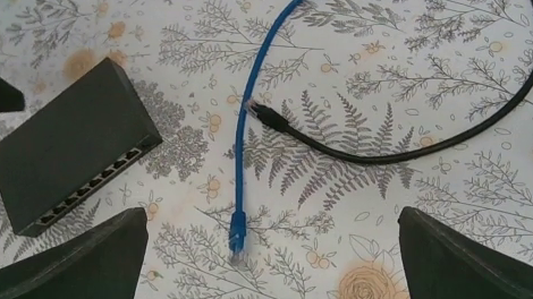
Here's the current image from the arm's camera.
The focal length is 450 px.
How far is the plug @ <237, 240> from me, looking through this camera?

~338 mm

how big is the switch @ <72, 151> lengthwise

~164 mm

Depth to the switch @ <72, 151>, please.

~409 mm

